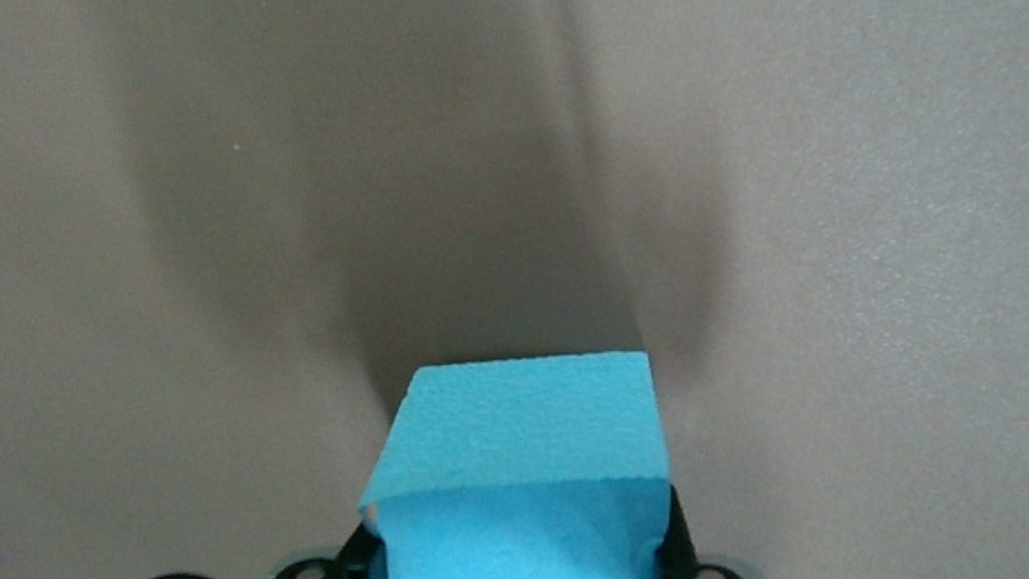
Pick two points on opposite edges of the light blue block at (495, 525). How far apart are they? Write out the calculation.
Physical size ≈ 5.2 cm
Endpoints: (378, 525), (666, 525)
Apparent size = 666 − 378 = 288 px
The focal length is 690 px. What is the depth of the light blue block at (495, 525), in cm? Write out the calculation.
Distance from the camera = focal length × physical size / apparent size = 690 × 5.2 / 288 = 12.5 cm
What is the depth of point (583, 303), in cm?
17.1
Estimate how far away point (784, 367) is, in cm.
16.9
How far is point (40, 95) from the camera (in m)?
0.18
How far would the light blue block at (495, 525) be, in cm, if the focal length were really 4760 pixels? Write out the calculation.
Distance from the camera = focal length × physical size / apparent size = 4760 × 5.2 / 288 = 85.9 cm
